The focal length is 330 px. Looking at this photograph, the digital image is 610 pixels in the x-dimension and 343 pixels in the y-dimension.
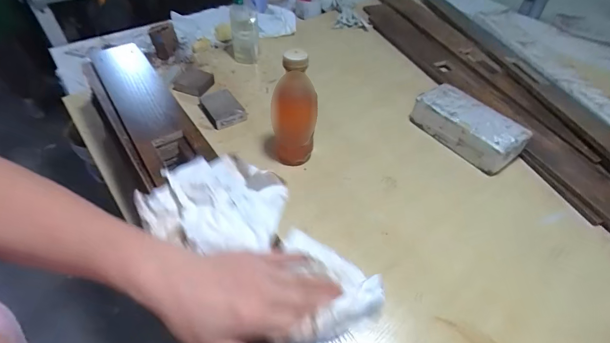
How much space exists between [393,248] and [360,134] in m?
0.25

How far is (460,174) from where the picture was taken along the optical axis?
608 millimetres

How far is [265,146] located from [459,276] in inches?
15.48

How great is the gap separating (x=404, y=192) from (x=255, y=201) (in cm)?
30.2

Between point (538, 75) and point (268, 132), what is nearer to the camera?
point (268, 132)

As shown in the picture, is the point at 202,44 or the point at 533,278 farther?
the point at 202,44

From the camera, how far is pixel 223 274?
0.910 ft

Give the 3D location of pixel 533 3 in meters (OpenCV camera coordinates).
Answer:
(0.764, -0.560, 1.092)

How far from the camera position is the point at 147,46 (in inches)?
35.85

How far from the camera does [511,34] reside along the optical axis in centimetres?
94.6

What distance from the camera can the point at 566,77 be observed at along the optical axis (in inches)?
30.65

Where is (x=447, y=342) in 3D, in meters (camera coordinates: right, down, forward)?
(0.183, 0.218, 0.419)

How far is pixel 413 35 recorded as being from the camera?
904 millimetres

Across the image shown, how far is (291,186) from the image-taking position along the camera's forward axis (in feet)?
1.97

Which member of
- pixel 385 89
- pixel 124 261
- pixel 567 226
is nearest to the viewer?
pixel 124 261

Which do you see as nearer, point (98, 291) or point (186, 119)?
point (186, 119)

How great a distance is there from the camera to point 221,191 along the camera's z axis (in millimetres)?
359

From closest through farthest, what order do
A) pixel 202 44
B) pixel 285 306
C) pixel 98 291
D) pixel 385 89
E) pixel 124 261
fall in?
pixel 124 261
pixel 285 306
pixel 385 89
pixel 202 44
pixel 98 291

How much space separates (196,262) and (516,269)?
1.517 feet

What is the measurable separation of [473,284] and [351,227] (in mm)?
191

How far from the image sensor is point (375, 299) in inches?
11.67

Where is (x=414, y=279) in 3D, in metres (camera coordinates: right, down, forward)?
(0.158, 0.157, 0.473)

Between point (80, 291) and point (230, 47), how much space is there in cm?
107.2
